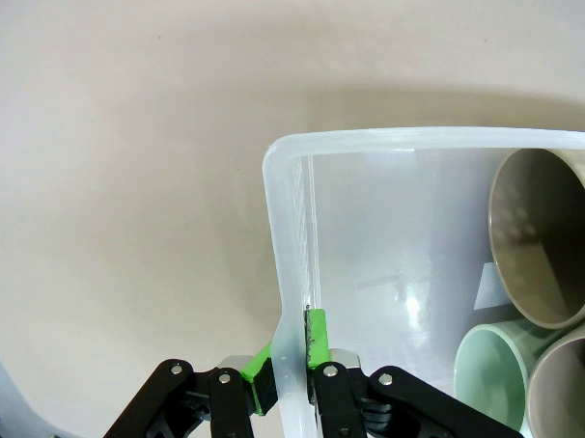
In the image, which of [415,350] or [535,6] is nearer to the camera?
[535,6]

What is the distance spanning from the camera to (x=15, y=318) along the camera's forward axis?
0.276 metres

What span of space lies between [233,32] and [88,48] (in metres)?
0.096

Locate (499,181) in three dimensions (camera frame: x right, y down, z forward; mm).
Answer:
(114, -21, 169)

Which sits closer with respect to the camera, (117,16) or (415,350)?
(117,16)

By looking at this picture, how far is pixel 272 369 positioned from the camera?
0.124m

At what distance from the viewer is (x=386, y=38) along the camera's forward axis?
6.39 inches

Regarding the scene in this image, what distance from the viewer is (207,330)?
0.801 feet

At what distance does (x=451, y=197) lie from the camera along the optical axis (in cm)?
19.0

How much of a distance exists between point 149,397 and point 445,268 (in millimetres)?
185

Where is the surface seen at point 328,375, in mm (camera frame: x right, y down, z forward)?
(11, 49, 101)

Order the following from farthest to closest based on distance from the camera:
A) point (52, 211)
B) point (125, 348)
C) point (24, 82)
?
point (125, 348) → point (52, 211) → point (24, 82)

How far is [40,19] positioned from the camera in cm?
16.6

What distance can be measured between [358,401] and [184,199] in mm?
157

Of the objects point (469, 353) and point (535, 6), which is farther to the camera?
point (469, 353)

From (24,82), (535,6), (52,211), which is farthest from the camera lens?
(52,211)

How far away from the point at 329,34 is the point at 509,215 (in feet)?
0.466

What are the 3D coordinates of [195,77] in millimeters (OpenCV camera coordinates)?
(-54, -79, 179)

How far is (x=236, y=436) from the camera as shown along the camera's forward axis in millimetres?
79

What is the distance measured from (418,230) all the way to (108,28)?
0.739 ft

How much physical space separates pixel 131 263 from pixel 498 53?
0.272 metres

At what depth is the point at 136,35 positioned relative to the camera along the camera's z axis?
6.73 inches

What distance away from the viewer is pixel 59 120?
0.637 ft
